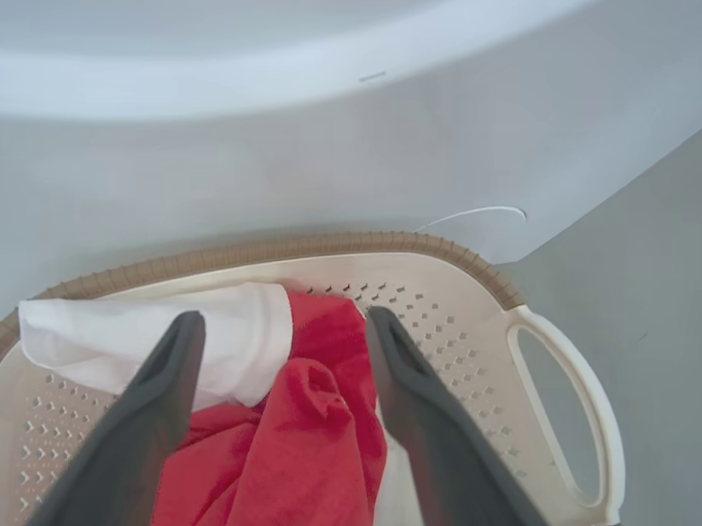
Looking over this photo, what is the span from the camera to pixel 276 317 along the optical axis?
22.7 centimetres

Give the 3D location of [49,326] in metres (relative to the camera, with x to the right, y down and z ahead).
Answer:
(-0.143, 0.030, 0.178)

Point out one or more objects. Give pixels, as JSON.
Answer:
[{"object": "soft white garment", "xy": [112, 343]}, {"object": "bright red fabric garment", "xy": [283, 463]}]

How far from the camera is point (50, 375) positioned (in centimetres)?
19.9

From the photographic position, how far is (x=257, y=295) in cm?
22.9

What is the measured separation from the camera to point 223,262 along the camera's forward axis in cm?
22.5

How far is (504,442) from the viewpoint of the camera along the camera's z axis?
26.3cm

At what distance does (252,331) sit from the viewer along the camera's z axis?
0.720ft

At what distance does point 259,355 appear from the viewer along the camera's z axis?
0.22 m

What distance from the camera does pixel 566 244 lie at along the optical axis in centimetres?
51.4
